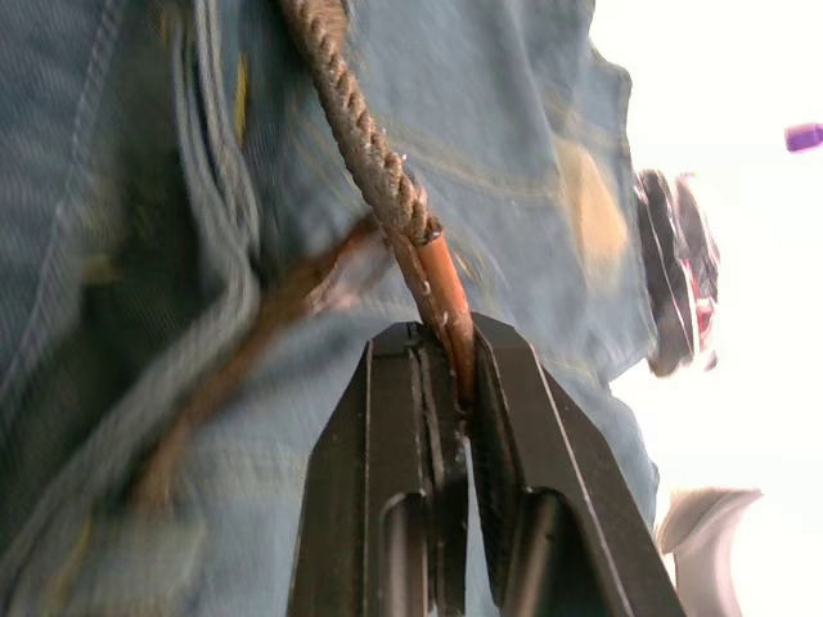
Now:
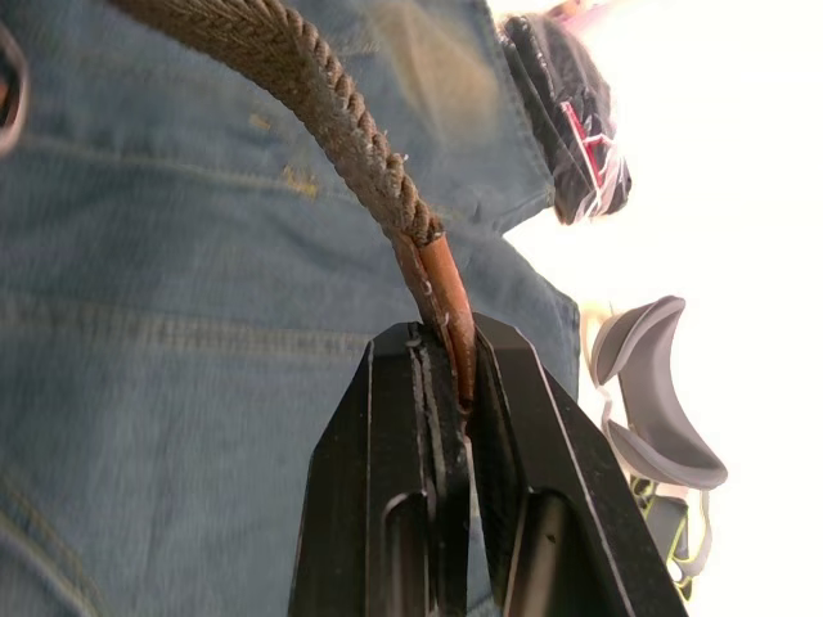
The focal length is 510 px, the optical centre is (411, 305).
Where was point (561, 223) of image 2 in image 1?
[656, 375]
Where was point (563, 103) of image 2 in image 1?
[683, 261]
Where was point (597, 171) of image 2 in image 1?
[699, 333]
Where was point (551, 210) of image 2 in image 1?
[646, 361]
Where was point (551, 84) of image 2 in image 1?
[675, 240]
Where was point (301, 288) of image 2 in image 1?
hidden
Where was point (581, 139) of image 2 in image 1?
[694, 298]
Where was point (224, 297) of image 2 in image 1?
hidden
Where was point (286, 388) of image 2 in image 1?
hidden
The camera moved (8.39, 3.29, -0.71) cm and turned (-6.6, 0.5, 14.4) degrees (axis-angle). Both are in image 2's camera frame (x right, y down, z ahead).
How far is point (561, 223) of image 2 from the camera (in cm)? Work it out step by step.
Same point in image 1: (656, 375)
Lens distortion: small
Without the rotation = (656, 375) rotated by (6.6, -0.5, -14.4) degrees = (652, 254)
Parallax in x = 652 - 561 = 91 px
Pixels from centre = 652 - 411 = 241 px
Depth = (focal length × move right - pixels from centre × move ahead) / parallax = (510 × 8.39 - 241 × (-0.71)) / 91 = (4278.9 - (-171.11)) / 91 = 4450.01 / 91 = 48.9 cm
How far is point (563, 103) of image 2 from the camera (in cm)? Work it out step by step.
Same point in image 1: (683, 261)
Lens distortion: small
Without the rotation = (683, 261) rotated by (6.6, -0.5, -14.4) degrees = (657, 134)
Parallax in x = 657 - 563 = 94 px
Pixels from centre = 657 - 411 = 246 px
Depth = (focal length × move right - pixels from centre × move ahead) / parallax = (510 × 8.39 - 246 × (-0.71)) / 94 = (4278.9 - (-174.66)) / 94 = 4453.56 / 94 = 47.4 cm
